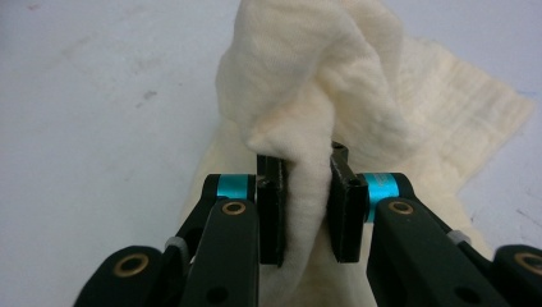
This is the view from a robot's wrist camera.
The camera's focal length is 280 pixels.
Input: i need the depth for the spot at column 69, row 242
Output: I'd estimate 140 mm.
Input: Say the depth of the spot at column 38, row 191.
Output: Depth: 158 mm.
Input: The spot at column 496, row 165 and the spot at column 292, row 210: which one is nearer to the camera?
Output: the spot at column 292, row 210
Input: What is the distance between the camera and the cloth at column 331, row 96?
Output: It's about 97 mm away.
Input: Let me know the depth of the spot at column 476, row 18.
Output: 187 mm or so.
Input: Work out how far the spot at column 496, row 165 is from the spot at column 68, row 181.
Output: About 228 mm.
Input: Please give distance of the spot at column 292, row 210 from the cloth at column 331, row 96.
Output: About 42 mm apart.
